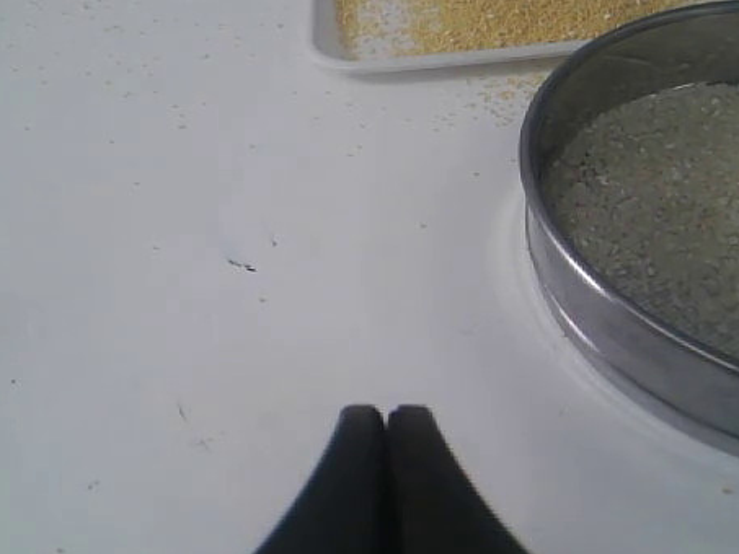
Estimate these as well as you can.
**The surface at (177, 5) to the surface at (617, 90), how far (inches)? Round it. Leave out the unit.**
11

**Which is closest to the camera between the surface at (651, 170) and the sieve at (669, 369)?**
sieve at (669, 369)

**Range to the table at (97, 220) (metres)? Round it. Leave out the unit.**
0.35

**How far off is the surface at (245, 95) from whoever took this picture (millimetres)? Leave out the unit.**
404

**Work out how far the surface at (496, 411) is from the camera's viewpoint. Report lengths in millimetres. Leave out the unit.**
263

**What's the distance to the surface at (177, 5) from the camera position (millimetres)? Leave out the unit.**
475

